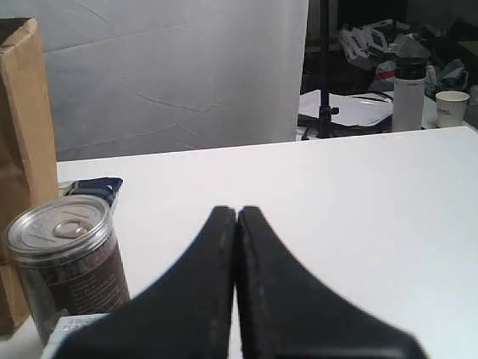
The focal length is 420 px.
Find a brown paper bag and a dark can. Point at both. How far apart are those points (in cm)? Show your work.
Brown paper bag: pixel (1, 167), depth ≈ 35.9 cm
Dark can: pixel (66, 265), depth ≈ 27.4 cm
Gap across the image ≈ 10.6 cm
Depth gap = 35.9 - 27.4 = 8.5 cm
Straight-line distance = √(gap across the image² + depth gap²) = √(10.6² + 8.5²) = 13.6 cm
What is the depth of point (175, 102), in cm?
104.2
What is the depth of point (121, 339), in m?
0.054
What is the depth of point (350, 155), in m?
0.639
